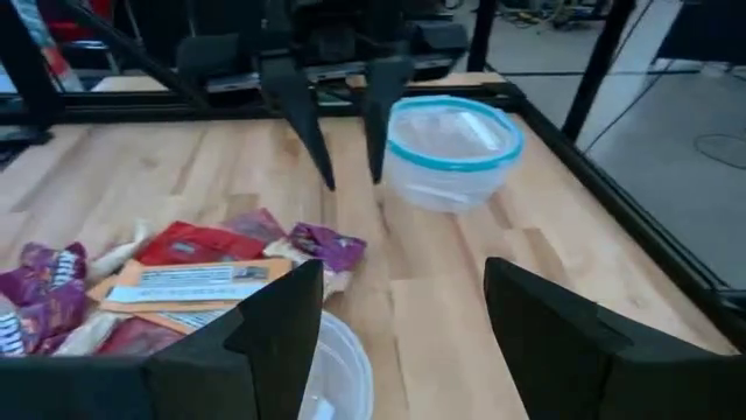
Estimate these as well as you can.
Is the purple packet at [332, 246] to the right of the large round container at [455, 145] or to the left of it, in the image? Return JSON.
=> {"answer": "left"}
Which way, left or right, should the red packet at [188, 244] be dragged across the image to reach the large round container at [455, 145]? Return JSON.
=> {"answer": "right"}
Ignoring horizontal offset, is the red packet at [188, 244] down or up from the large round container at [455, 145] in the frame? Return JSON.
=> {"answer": "down"}
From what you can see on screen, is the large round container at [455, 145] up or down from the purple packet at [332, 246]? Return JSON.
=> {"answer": "up"}
